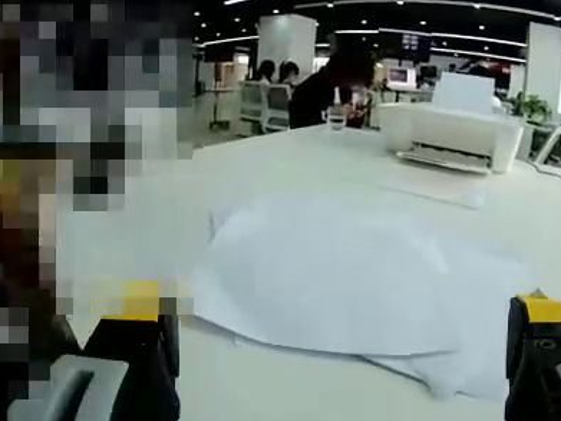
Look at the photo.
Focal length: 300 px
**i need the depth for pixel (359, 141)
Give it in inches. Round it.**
39

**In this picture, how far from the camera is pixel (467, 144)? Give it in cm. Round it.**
71

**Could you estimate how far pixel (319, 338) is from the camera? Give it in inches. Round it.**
10

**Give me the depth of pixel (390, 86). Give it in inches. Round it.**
115

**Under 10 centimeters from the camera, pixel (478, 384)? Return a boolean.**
False

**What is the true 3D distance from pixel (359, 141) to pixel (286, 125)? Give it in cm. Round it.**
234

